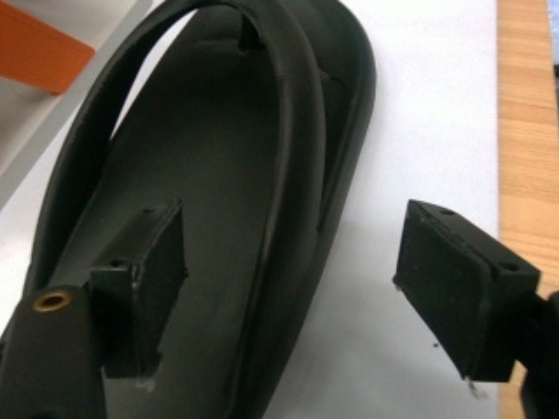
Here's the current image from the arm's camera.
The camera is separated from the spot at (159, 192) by 16 centimeters.
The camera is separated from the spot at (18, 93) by 20 centimeters.
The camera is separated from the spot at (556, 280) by 18 centimeters.
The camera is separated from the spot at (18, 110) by 20 centimeters.
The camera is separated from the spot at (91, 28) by 23 centimeters.
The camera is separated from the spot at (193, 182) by 16 centimeters.
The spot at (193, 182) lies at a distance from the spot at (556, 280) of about 17 centimeters.
